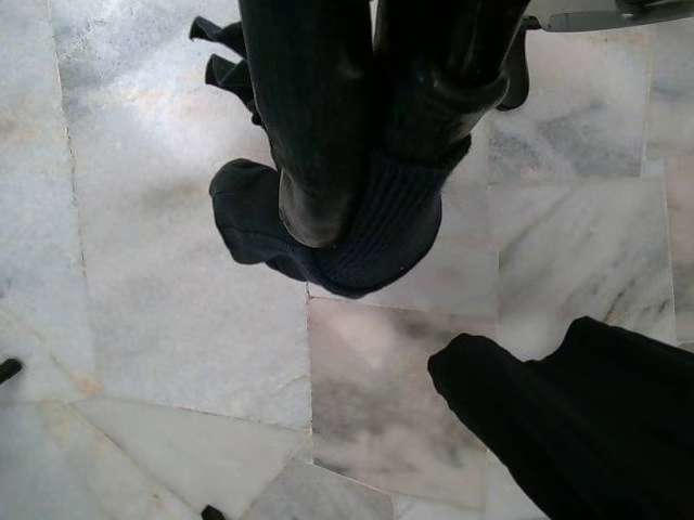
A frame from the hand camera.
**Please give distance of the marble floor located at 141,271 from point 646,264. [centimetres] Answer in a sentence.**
Going straight from the marble floor located at 141,271 to point 646,264 covers 78.9 centimetres.

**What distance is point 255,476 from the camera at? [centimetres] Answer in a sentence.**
Point 255,476 lies at roughly 68.3 centimetres from the camera.

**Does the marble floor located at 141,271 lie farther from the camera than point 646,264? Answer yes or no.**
no

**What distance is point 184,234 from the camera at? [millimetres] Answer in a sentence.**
Point 184,234 lies at roughly 610 millimetres from the camera.

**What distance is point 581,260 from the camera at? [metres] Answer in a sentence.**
Along the camera's viewing axis, point 581,260 is 0.691 metres out.

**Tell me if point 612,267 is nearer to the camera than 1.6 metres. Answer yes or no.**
yes

